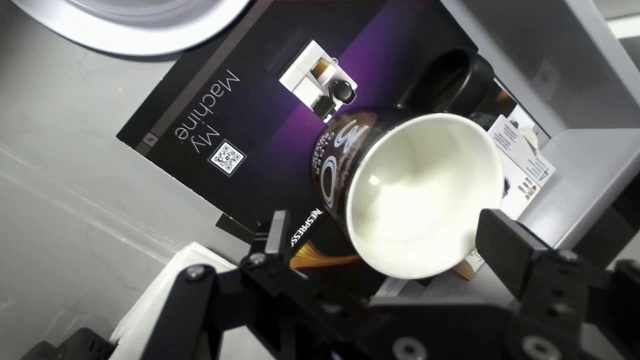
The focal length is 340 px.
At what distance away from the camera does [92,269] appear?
238 millimetres

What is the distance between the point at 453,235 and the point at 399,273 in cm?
4.6

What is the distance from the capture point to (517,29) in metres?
0.231

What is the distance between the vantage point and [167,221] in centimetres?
24.0

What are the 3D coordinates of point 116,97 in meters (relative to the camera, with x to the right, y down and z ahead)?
(-0.124, -0.051, 0.213)

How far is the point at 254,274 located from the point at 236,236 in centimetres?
15.2

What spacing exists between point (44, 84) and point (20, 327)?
168mm

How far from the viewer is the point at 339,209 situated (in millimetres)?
180

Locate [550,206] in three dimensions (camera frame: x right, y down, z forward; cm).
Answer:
(18.0, 2.1, 26.1)

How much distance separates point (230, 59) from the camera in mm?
220

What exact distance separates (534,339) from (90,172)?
24.6 cm

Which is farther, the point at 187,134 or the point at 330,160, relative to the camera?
the point at 187,134

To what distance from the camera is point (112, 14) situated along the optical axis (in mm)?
195

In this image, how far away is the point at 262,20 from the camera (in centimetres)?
21.8

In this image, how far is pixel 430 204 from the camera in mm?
238

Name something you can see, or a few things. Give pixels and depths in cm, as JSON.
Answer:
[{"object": "black mug", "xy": [420, 195], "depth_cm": 25.0}]

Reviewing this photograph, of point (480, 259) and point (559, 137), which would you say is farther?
point (559, 137)

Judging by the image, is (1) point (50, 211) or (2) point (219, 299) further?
(1) point (50, 211)
